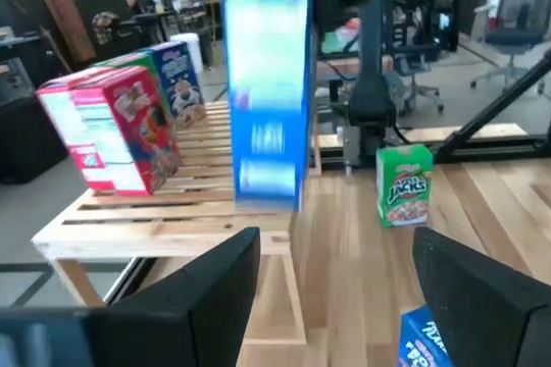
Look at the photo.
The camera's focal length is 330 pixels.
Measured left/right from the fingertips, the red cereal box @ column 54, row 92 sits 260 millimeters left.
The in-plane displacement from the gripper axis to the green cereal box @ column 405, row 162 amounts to 124 millimeters right and 75 millimeters down.
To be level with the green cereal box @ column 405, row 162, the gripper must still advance 364 millimeters.
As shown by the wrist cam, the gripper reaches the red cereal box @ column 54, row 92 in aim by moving up.
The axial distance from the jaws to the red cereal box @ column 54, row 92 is 231 millimeters.
